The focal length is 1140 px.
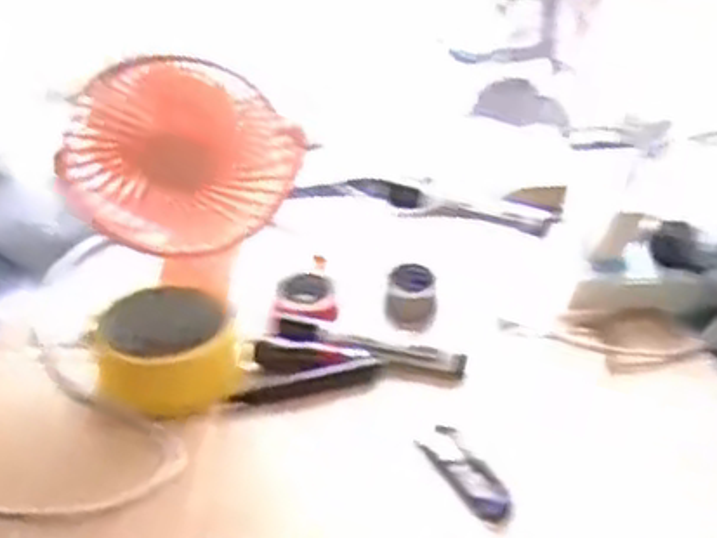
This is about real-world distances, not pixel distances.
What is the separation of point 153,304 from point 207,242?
7.1 centimetres

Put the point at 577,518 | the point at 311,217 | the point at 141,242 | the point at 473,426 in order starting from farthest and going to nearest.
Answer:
the point at 311,217 → the point at 141,242 → the point at 473,426 → the point at 577,518

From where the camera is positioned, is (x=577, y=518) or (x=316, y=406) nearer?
(x=577, y=518)

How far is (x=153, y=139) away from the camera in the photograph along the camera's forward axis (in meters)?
0.715

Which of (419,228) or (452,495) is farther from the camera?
(419,228)

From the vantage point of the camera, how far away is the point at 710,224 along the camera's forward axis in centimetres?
79.8

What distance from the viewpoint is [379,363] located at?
712 mm

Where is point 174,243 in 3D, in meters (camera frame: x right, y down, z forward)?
(-0.122, -0.017, 0.758)

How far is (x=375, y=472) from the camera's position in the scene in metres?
0.619

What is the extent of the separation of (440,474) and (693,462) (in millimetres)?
140

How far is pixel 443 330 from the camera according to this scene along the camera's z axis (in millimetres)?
756

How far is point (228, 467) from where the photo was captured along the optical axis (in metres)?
0.622

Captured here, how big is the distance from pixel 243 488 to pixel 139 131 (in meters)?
0.238

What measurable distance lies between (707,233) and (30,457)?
460mm

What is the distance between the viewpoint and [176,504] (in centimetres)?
59.7

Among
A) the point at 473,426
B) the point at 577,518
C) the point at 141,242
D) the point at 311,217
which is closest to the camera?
the point at 577,518

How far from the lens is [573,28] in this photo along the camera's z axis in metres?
2.858

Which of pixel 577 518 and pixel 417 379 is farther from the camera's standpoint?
pixel 417 379

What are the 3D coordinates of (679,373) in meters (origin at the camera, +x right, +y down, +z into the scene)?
(0.199, 0.065, 0.705)

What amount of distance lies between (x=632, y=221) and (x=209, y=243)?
278mm

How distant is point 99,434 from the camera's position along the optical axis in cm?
68.0

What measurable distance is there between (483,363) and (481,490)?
13.0 centimetres

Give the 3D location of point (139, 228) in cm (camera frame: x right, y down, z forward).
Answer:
(-14.2, -2.6, 73.9)
